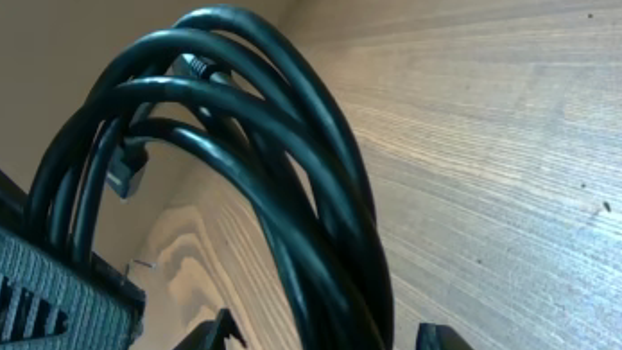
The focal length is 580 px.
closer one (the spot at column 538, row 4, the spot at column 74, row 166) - The spot at column 74, row 166.
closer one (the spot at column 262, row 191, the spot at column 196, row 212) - The spot at column 262, row 191.
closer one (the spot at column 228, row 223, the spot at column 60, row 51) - The spot at column 228, row 223.
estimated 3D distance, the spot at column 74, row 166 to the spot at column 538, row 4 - 407 millimetres.
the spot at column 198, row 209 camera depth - 832 millimetres.
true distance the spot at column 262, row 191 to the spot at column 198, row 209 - 742 millimetres.
